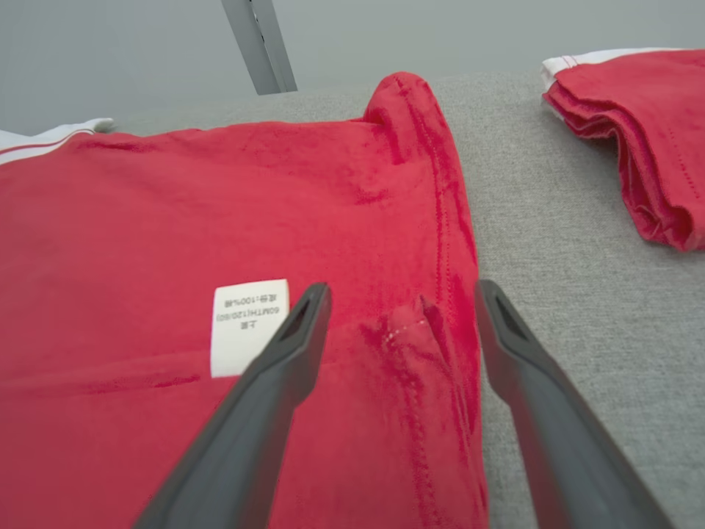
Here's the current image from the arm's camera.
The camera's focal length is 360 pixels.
The hem at (410, 330) is at a depth of 126 millimeters.
The spot at (409, 286) is at a depth of 147 millimeters.
The spot at (586, 113) is at a depth of 172 millimeters.
The spot at (621, 170) is at a depth of 161 millimeters.
The spot at (117, 223) is at a depth of 205 millimeters.
The spot at (595, 275) is at a depth of 139 millimeters.
